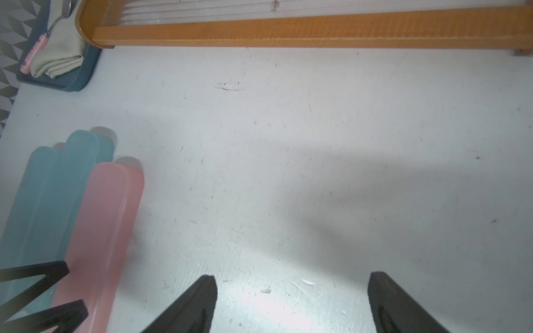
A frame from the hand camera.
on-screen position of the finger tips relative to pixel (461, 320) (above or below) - Above
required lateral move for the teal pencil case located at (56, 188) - Left
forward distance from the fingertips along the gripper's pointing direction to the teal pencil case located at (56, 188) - 15.8 centimeters
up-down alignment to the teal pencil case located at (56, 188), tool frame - Down 4.5 centimeters
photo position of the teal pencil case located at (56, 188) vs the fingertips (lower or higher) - Higher
